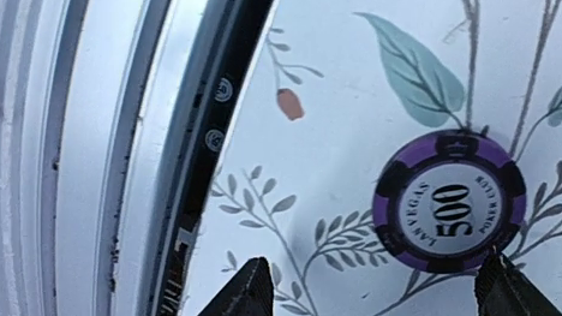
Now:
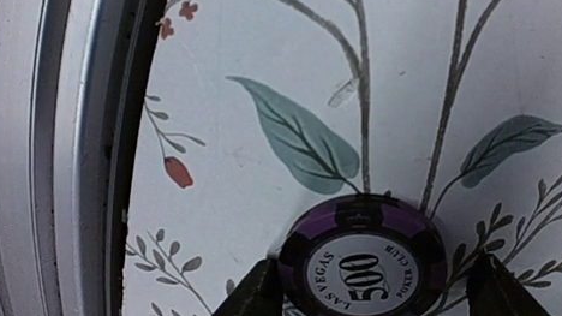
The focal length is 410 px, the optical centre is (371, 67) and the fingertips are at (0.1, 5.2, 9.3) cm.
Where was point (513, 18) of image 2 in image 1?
out of view
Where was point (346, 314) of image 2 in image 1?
[430, 251]
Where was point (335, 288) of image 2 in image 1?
[424, 223]
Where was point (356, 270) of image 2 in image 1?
[446, 201]
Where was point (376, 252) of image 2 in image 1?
[467, 183]
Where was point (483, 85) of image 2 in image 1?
out of view
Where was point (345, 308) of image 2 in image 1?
[430, 245]
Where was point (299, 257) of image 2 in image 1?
[396, 188]
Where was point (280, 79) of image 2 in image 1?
[402, 17]
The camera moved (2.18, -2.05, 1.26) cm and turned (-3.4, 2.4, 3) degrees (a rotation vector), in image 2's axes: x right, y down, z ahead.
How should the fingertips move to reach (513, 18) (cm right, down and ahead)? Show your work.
In image 1: out of view, so can't triangulate
Depth ≈ 8.2 cm
Right of the camera = (x - centre x) × depth / focal length = (513 - 371) × 8.2 / 410 = 2.8 cm
Down from the camera = (y - centre y) × depth / focal length = (18 - 67) × 8.2 / 410 = -1.0 cm
From the fingertips = (right, down, depth) - fingertips = (2.8, -1.0, 8.2) - (0.1, 5.2, 9.3) = (2.7, -6.2, -1.1) cm
Between the fingers? no
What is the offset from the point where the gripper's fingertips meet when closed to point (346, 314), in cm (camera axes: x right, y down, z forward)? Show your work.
In image 1: (430, 251)
Lens distortion: too large to triangulate
Depth ≈ 8.9 cm
Right of the camera ≈ -0.6 cm
Down from the camera ≈ 6.1 cm
From the fingertips = (right, down, depth) - fingertips = (-0.6, 6.1, 8.9) - (0.1, 5.2, 9.3) = (-0.7, 0.9, -0.4) cm
Between the fingers? yes
